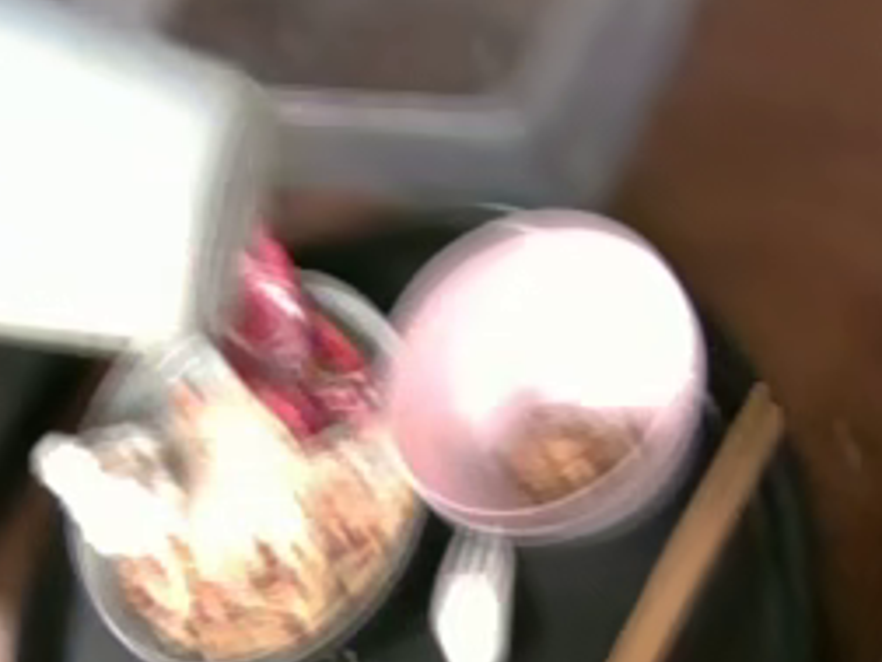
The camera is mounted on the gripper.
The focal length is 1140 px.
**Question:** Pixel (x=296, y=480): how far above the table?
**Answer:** Its height is 2.1 cm.

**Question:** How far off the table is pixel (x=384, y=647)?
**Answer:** It's 0.0 cm up.

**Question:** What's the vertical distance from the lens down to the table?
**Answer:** The camera is at 41.7 cm.

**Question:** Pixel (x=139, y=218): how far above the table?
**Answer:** It's 27.1 cm up.

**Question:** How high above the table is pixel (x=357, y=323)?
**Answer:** Its height is 2.3 cm.

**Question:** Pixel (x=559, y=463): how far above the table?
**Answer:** It's 2.9 cm up.

